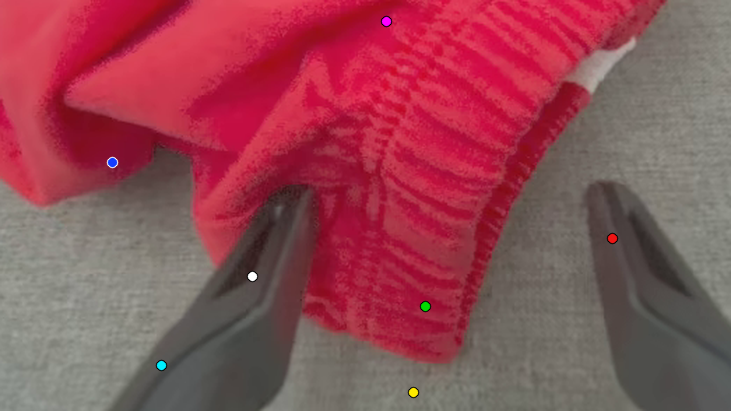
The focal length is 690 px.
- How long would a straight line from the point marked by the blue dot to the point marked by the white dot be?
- About 1.9 in
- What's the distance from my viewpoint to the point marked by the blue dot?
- About 4.9 in
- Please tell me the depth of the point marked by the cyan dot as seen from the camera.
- About 3.0 in
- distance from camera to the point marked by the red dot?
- About 3.6 in
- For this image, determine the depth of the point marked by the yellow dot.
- About 4.8 in
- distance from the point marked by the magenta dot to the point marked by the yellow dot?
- About 2.5 in
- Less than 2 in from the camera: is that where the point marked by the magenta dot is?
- Nope
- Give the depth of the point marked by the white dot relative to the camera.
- About 3.5 in
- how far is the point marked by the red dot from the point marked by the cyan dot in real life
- About 2.3 in
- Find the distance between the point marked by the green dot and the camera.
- About 4.3 in
